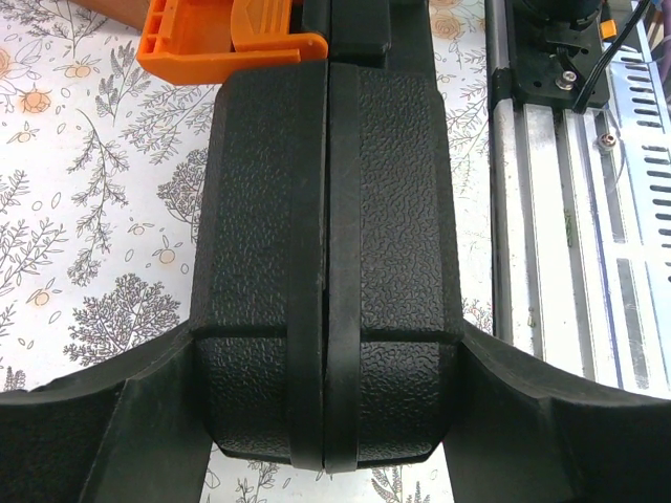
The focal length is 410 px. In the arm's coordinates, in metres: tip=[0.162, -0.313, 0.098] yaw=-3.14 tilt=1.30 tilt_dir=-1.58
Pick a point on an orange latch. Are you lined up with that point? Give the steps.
Orange latch: at (196, 41)
Where the gripper would land if it went straight down: (327, 307)
Offset right in the picture ≈ -0.043 m
Offset up in the picture ≈ 0.068 m
Picture right, in the arm's axes = (cos(yaw), sin(yaw)) = (cos(-3.14), sin(-3.14)) = (-1.000, -0.002)
Picture up, in the arm's axes = (-sin(yaw), cos(yaw)) = (0.002, -1.000)
Move = offset right × picture right + offset up × picture up = -0.043 × (-1.000, -0.002) + 0.068 × (0.002, -1.000) = (0.043, -0.068) m
Goal = tip + move = (0.162, -0.313) + (0.043, -0.068) = (0.205, -0.381) m
Length of the move = √(0.043² + (-0.068)²) = 0.080 m
Lined up (within 0.02 m)? 0.080 ≥ 0.02, so no
